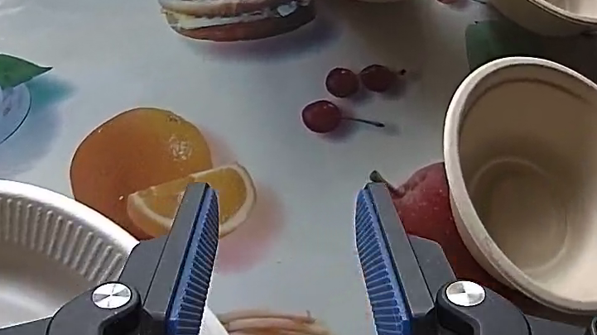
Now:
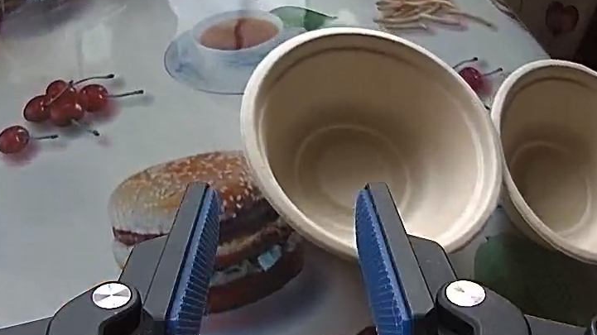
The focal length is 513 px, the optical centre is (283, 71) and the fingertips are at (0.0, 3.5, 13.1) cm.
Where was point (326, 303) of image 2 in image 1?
[337, 40]
